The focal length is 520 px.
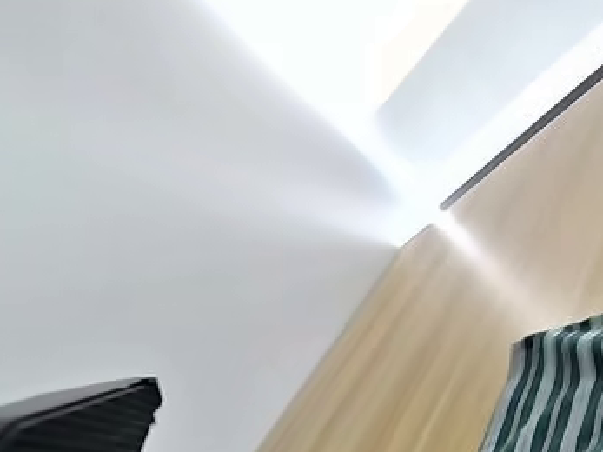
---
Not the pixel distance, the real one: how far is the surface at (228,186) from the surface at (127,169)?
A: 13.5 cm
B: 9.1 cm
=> A: 13.5 cm
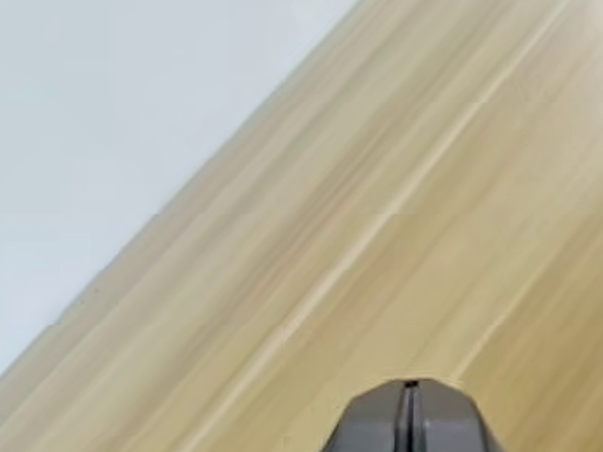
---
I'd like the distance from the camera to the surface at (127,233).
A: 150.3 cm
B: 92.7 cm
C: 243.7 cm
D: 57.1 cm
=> D: 57.1 cm
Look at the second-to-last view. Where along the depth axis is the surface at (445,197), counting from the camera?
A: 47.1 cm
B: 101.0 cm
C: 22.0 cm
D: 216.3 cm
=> B: 101.0 cm
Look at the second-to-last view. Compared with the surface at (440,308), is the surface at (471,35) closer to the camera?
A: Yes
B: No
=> B: No
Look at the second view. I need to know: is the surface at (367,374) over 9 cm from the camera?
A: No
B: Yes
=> B: Yes
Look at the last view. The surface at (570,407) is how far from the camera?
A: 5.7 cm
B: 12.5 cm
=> B: 12.5 cm
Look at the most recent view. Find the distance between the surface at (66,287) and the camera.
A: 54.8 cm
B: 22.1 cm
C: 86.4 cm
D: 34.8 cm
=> A: 54.8 cm
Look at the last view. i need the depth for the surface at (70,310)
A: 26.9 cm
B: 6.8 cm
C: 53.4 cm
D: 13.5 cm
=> C: 53.4 cm
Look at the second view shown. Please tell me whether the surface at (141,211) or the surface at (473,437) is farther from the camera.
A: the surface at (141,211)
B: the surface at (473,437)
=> A: the surface at (141,211)
